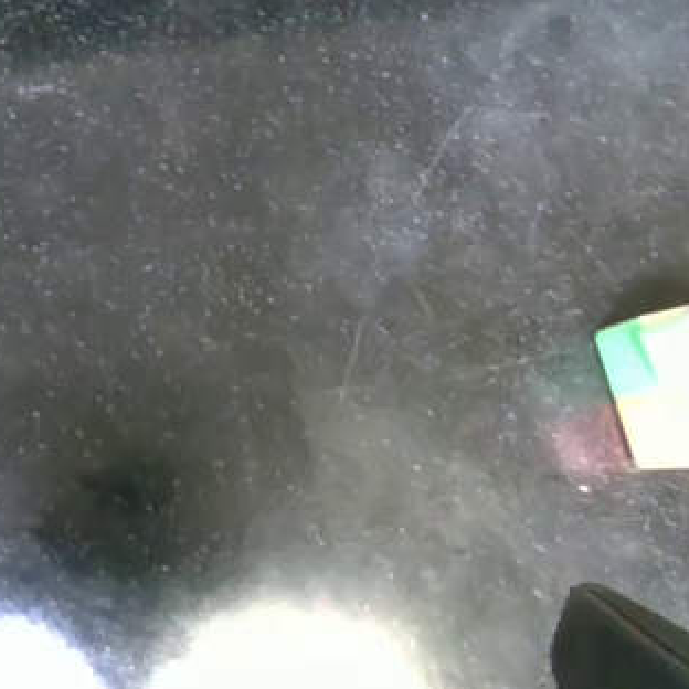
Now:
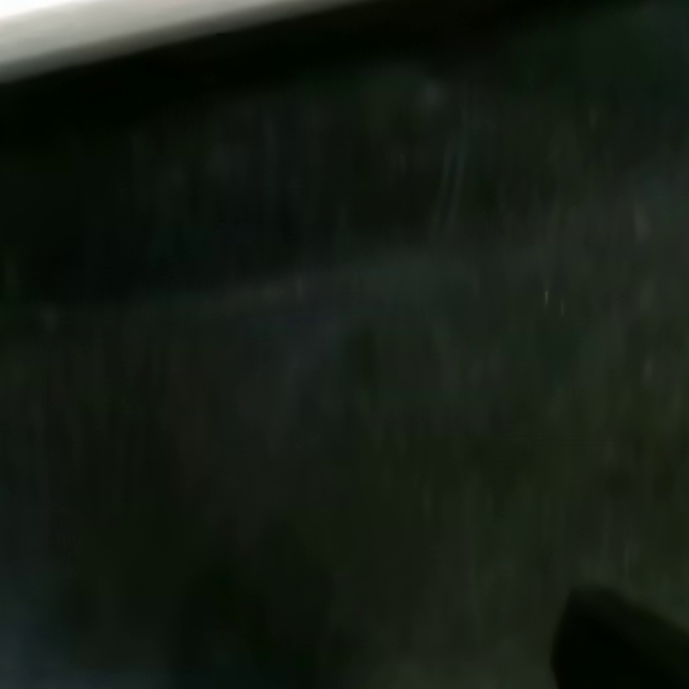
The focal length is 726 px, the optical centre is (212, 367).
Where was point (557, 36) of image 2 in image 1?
out of view
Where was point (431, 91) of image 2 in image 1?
out of view
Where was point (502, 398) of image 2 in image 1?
[648, 74]
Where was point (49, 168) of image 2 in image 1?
out of view
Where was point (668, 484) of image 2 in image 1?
out of view
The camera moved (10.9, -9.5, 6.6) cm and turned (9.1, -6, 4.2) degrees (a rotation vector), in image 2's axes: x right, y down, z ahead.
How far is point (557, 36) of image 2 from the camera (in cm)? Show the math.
In image 1: out of view, so can't triangulate
Depth by eye ~ 27.2 cm
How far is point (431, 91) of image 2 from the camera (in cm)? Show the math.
In image 1: out of view, so can't triangulate
Depth by eye ~ 26.3 cm
